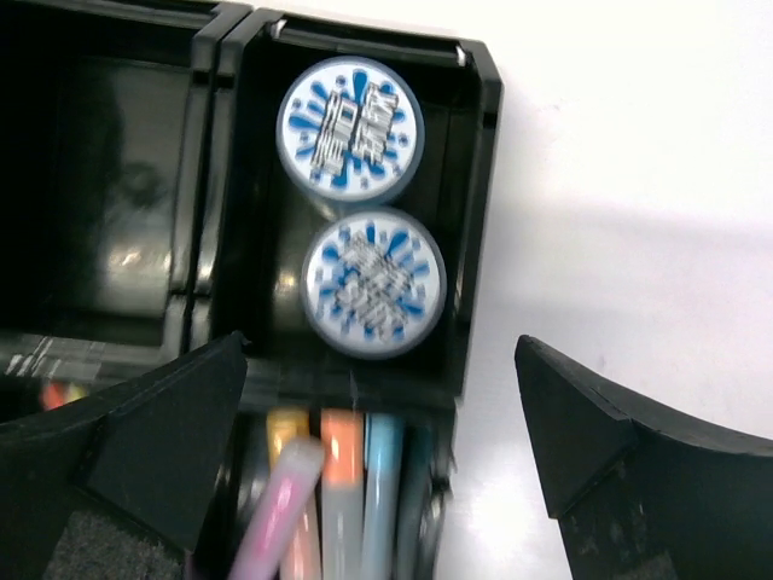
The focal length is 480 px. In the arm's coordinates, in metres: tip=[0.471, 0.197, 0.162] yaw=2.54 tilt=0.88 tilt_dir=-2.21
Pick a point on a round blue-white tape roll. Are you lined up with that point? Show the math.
Round blue-white tape roll: at (375, 271)
Where the gripper would land, going straight down: (379, 330)
Offset right in the picture ≈ -0.001 m
Offset up in the picture ≈ 0.027 m
Picture right, in the arm's axes = (cos(yaw), sin(yaw)) = (cos(2.54), sin(2.54)) = (-0.824, 0.566)
Picture up, in the arm's axes = (-sin(yaw), cos(yaw)) = (-0.566, -0.824)
Move = offset right * picture right + offset up * picture up = -0.001 * (-0.824, 0.566) + 0.027 * (-0.566, -0.824) = (-0.014, -0.023) m
Target = tip + move = (0.471, 0.197) + (-0.014, -0.023) = (0.457, 0.174) m
Length of the move = sqrt((-0.014)^2 + (-0.023)^2) = 0.027 m
Lined up (within 0.02 m)? 0.027 >= 0.02, so no
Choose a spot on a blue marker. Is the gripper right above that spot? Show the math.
Blue marker: at (384, 429)
Where the gripper would land, going straight down: (379, 330)
Offset right in the picture ≈ 0.003 m
Offset up in the picture ≈ -0.061 m
Picture right, in the arm's axes = (cos(yaw), sin(yaw)) = (cos(2.54), sin(2.54)) = (-0.824, 0.566)
Picture up, in the arm's axes = (-sin(yaw), cos(yaw)) = (-0.566, -0.824)
Move = offset right * picture right + offset up * picture up = 0.003 * (-0.824, 0.566) + (-0.061) * (-0.566, -0.824) = (0.032, 0.052) m
Target = tip + move = (0.471, 0.197) + (0.032, 0.052) = (0.503, 0.249) m
Length of the move = sqrt(0.032^2 + 0.052^2) = 0.061 m
Lined up (within 0.02 m)? 0.061 >= 0.02, so no
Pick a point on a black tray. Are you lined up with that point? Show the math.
Black tray: at (259, 224)
Where the gripper would land, going straight down: (379, 330)
Offset right in the picture ≈ -0.065 m
Offset up in the picture ≈ 0.054 m
Picture right, in the arm's axes = (cos(yaw), sin(yaw)) = (cos(2.54), sin(2.54)) = (-0.824, 0.566)
Picture up, in the arm's axes = (-sin(yaw), cos(yaw)) = (-0.566, -0.824)
Move = offset right * picture right + offset up * picture up = -0.065 * (-0.824, 0.566) + 0.054 * (-0.566, -0.824) = (0.023, -0.081) m
Target = tip + move = (0.471, 0.197) + (0.023, -0.081) = (0.494, 0.116) m
Length of the move = sqrt(0.023^2 + (-0.081)^2) = 0.084 m
Lined up (within 0.02 m)? 0.084 >= 0.02, so no
